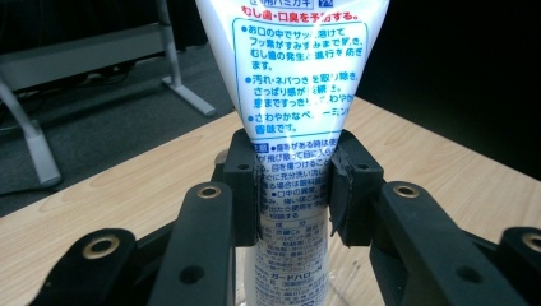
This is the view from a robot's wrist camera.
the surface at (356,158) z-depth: 0.086 m.
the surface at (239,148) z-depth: 0.092 m.
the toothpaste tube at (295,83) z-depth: 0.085 m.
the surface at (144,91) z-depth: 1.564 m.
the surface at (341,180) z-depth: 0.086 m.
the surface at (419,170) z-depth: 0.335 m.
